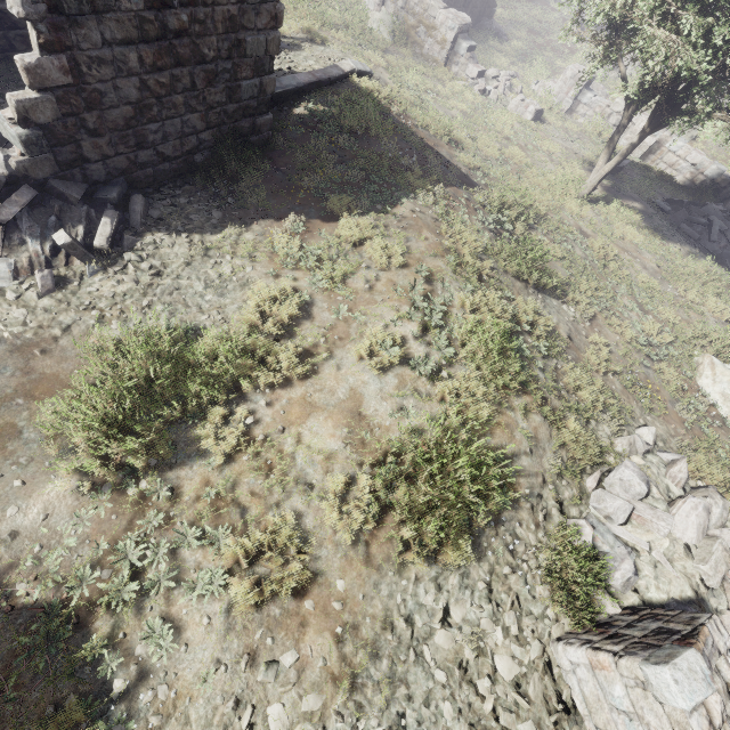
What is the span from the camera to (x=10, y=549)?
393 centimetres

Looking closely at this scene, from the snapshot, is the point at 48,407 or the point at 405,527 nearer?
the point at 405,527

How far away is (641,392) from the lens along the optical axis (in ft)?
26.7

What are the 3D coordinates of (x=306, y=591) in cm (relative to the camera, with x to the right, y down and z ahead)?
(-67, 258, 415)

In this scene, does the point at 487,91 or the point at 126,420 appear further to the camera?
the point at 487,91

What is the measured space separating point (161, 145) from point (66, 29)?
2.26 m

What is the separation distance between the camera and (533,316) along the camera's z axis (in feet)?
24.8

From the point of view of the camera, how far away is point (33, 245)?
19.2ft

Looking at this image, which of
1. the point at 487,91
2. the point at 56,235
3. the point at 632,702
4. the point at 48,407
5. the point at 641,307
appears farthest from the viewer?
the point at 487,91

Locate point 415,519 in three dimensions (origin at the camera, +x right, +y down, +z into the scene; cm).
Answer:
(61, 187, 442)

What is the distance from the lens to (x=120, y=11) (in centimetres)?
534

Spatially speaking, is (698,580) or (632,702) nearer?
(632,702)

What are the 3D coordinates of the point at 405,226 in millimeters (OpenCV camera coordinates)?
(870, -2978, 7844)

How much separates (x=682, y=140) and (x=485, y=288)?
64.2 feet

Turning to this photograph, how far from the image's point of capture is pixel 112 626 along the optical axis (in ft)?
12.4

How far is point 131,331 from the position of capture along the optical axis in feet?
18.9

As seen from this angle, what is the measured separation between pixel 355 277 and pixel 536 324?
388 centimetres

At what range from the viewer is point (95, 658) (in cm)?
362

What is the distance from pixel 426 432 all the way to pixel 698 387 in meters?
8.42

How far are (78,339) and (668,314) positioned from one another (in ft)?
46.2

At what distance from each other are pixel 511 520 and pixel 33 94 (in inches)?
354

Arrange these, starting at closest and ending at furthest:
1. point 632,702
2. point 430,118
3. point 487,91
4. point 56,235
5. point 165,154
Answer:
point 632,702, point 56,235, point 165,154, point 430,118, point 487,91

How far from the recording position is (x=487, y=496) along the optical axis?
4.88 meters
